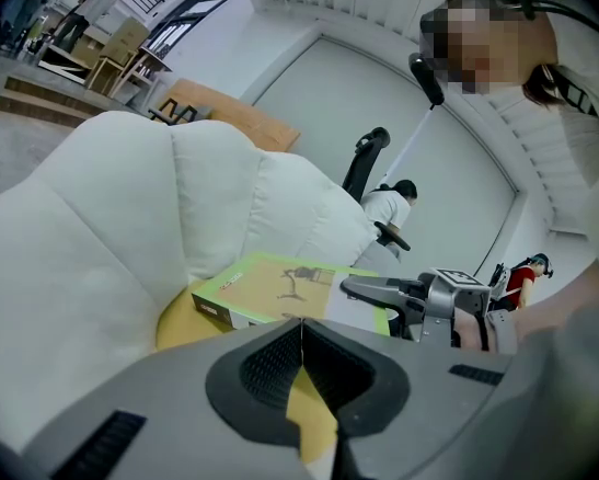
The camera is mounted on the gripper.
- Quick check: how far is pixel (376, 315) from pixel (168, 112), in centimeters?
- 215 centimeters
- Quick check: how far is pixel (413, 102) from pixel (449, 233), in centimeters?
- 150 centimeters
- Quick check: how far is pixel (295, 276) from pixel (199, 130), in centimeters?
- 31 centimeters
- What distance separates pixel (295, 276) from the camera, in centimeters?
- 25 centimeters
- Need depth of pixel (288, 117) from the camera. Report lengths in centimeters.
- 152 centimeters
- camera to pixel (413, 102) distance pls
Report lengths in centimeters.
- 128 centimeters
